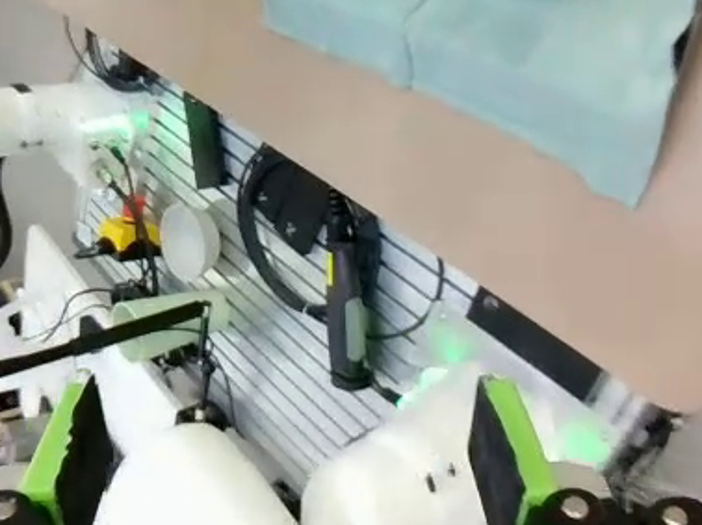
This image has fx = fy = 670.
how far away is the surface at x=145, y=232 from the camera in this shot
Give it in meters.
Around 1.036 meters
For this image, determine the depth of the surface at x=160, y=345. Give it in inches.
Around 35.7 inches
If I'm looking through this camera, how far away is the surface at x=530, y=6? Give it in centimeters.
Around 42.1 centimeters
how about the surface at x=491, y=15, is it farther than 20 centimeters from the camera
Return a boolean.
True
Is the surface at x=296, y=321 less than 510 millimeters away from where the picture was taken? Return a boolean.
False
